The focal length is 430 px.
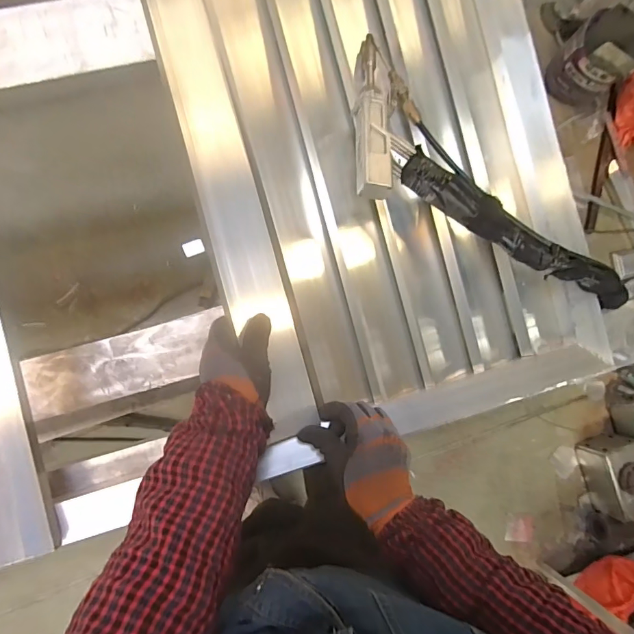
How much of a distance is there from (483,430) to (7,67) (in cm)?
146.6

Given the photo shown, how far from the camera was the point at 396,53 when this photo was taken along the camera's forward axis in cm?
62.6

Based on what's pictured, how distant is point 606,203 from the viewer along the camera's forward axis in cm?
151.8

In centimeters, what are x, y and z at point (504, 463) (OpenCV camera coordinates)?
(64.2, 50.7, 143.2)

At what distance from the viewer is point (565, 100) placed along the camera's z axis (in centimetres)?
155.8

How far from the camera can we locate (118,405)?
82.9 cm

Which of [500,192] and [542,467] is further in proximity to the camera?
[542,467]

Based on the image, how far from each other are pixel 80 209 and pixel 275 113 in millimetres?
953

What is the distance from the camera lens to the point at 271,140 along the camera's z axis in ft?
2.008

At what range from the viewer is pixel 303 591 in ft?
1.071

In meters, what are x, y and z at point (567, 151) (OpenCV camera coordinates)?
(0.914, -0.590, 1.608)

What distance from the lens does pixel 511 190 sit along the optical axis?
0.658 meters

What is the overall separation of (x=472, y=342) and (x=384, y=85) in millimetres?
371

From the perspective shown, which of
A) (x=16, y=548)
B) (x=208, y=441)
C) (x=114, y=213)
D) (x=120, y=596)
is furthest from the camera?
(x=114, y=213)

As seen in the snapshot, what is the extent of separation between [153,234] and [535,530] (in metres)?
1.626

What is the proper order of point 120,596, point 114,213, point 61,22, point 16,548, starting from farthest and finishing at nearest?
point 114,213 → point 61,22 → point 16,548 → point 120,596

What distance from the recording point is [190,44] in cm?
57.9

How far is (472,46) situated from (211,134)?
1.340 feet

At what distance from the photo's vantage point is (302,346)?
1.889 ft

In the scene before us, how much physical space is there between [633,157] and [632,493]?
1143 millimetres

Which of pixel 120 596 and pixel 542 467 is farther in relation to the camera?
pixel 542 467

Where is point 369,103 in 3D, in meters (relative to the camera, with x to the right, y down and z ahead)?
(0.067, -0.266, 0.566)

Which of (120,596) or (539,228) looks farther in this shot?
(539,228)
